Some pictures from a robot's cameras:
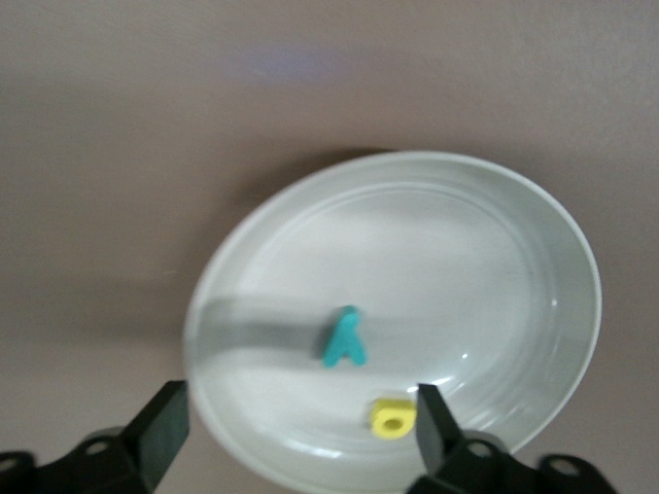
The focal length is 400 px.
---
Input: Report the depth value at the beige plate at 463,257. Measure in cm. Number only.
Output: 19.5
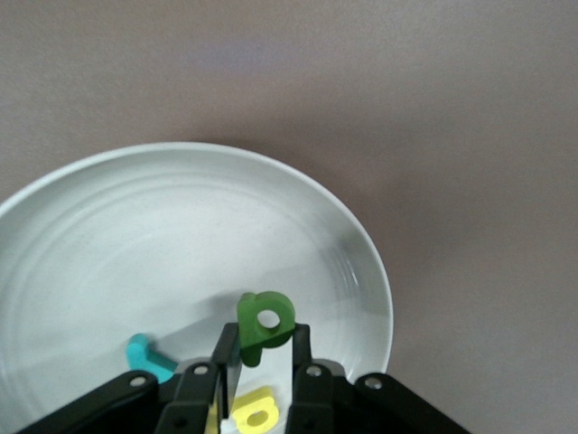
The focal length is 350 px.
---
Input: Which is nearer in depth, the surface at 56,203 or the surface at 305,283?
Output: surface at 56,203
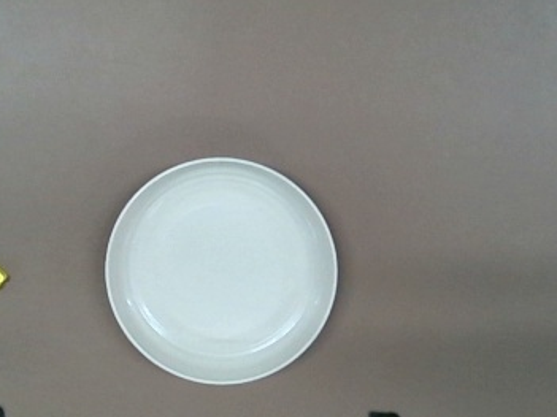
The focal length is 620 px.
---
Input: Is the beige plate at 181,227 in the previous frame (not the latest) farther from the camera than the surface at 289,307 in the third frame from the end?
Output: No.
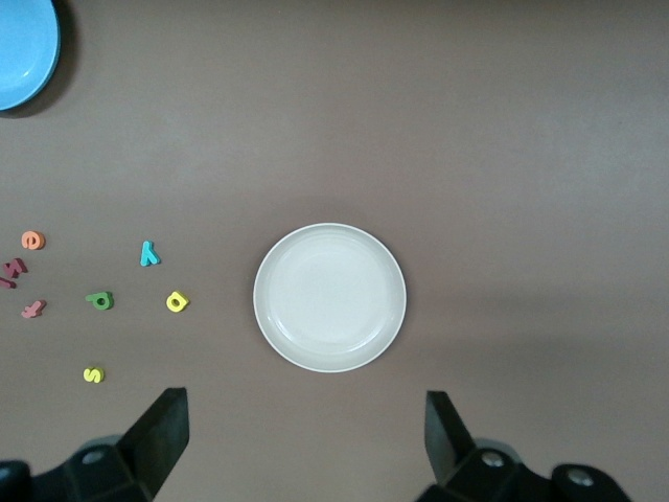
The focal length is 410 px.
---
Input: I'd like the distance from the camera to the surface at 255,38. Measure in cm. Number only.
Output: 51.4
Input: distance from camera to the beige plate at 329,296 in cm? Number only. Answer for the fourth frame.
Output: 54.4
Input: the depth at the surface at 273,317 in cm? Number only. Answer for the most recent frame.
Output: 54.5
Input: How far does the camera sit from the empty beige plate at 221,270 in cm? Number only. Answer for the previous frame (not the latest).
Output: 54.3
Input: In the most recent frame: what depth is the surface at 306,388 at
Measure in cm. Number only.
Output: 56.8
